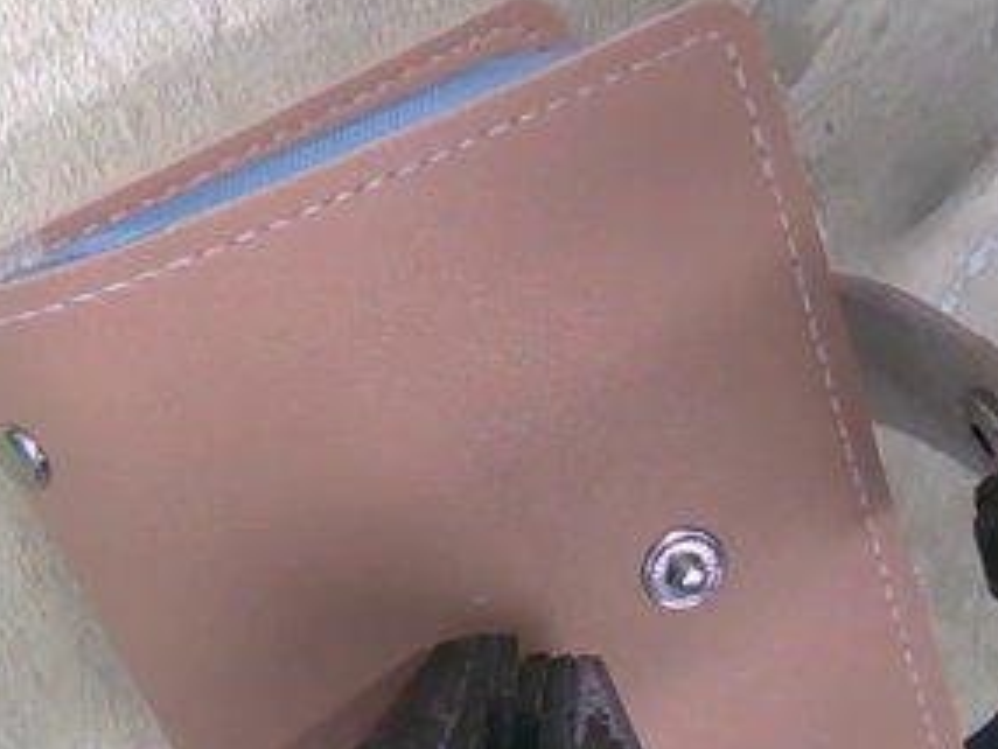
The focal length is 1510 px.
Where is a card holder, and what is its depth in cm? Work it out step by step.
Position in the image: (418, 386)
Opposite edges: (151, 708), (859, 371)
Span in the image = √((859 - 151)² + (708 - 371)²) = 784 px
Actual span ≈ 7.8 cm
Distance = focal length · actual span / span in the image = 1510 · 7.8 / 784 = 15.0 cm
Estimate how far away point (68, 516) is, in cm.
13.8
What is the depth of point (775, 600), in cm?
15.8
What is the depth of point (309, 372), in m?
0.14
